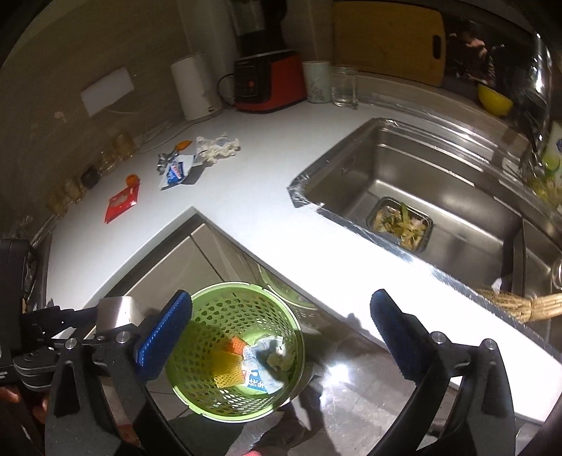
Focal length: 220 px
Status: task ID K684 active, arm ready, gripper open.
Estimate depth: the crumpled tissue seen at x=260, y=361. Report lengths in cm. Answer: About 49.0 cm
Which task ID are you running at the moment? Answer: K684
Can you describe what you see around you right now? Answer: I'm looking at a kitchen with a white L-shaped counter and a metal sink on the right. Some wrappers and crumpled paper lie on the counter, near a red and black appliance at the back. A green basket with a few colourful items in it is below the counter, and black gripper parts show at the bottom of my view.
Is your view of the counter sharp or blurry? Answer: Fairly sharp.
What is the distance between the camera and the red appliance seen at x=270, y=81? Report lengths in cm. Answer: About 50.7 cm
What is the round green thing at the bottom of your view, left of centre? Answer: It is a plastic basket with holes in its sides.
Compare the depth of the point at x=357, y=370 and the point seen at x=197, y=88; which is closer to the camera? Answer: The point seen at x=197, y=88
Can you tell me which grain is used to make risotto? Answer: Rice, often arborio.
